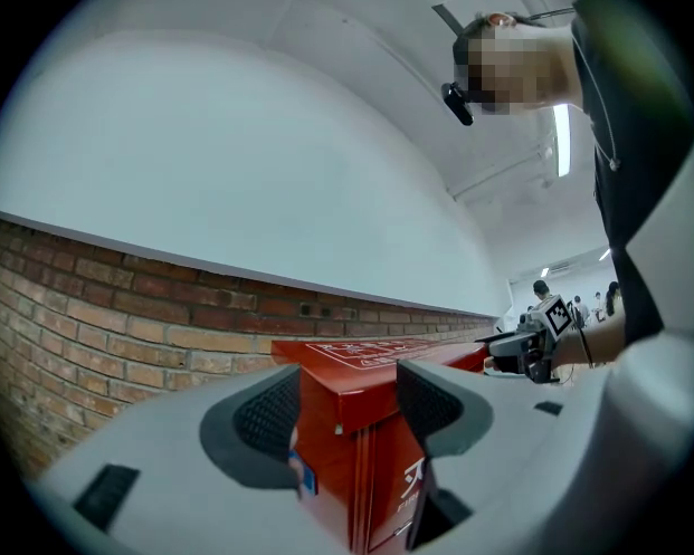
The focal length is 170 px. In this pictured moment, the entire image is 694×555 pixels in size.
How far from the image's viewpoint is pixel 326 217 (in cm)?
51.2

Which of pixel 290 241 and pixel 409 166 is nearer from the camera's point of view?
pixel 290 241

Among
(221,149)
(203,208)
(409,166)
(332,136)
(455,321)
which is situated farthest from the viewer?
(455,321)

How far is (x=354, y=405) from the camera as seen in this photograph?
79 mm

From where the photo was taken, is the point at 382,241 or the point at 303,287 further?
the point at 382,241

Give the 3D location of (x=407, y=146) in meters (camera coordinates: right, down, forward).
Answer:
(0.545, -1.200, 1.265)

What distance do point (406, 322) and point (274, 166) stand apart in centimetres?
86.9

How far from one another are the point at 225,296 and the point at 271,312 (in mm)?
137

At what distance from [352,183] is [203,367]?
0.789 metres

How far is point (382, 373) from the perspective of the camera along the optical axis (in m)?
0.107

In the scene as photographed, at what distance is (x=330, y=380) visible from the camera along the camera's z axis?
95 mm

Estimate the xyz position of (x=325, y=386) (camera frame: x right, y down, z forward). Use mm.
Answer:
(-12, 63, 87)

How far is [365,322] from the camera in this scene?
2.198 feet

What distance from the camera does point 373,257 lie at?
1.957 feet

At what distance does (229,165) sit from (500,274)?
13.296 ft

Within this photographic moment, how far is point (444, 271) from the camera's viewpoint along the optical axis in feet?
3.212

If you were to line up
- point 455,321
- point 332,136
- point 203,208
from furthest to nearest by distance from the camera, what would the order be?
point 455,321 > point 332,136 > point 203,208

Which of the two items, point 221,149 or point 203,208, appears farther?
point 221,149

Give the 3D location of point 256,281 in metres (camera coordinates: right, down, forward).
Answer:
(-0.268, 0.013, 0.466)

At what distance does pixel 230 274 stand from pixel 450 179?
2.530 m

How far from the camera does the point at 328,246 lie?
48.8cm

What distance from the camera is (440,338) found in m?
1.029

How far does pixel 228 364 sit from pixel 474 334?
212.4 centimetres
